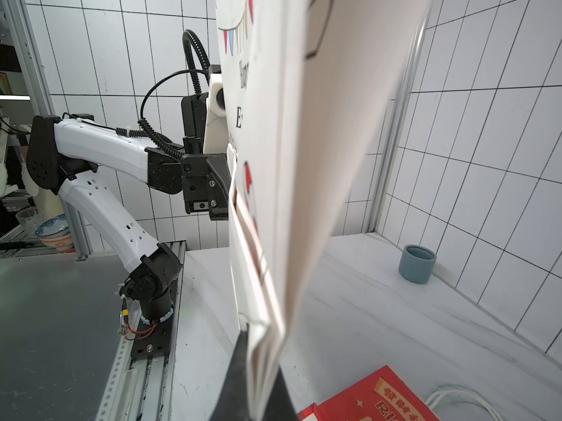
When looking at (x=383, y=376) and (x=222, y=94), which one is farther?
(x=383, y=376)

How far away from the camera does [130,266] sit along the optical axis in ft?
1.352

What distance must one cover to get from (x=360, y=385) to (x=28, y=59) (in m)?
0.898

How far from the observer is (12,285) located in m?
0.518

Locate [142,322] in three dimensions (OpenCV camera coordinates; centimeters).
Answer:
(-29.2, 21.9, 46.1)

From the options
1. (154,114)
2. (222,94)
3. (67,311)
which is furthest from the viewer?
(154,114)

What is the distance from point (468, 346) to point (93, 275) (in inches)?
34.57

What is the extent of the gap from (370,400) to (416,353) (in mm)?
152

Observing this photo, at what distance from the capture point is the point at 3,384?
1.102 feet

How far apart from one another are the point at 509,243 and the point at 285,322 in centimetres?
72.1

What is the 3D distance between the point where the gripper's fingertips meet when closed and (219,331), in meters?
0.442

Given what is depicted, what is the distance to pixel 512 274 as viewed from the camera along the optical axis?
58.4cm

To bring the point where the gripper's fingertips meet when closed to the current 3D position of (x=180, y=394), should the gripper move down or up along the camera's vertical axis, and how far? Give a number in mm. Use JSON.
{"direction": "down", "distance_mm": 229}

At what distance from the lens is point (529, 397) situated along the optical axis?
439mm

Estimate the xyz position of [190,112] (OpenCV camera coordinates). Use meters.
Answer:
(-0.118, -0.118, 0.293)

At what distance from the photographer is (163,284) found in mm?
424

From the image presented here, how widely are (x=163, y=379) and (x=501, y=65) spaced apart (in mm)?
904

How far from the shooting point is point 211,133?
24.7 centimetres

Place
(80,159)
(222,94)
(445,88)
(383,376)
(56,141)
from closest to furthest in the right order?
(222,94) < (56,141) < (80,159) < (383,376) < (445,88)

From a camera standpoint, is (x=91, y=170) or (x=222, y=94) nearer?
(x=222, y=94)

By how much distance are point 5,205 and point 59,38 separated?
832mm

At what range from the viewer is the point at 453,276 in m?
0.704

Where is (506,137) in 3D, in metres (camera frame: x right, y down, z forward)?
(0.483, -0.149, 0.575)

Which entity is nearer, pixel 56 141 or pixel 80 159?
pixel 56 141

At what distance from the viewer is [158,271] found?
0.420m

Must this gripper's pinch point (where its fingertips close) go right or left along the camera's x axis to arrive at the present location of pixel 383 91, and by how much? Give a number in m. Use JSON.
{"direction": "right", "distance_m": 0.031}

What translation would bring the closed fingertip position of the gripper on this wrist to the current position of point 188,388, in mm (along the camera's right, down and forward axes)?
(-145, 226, 281)
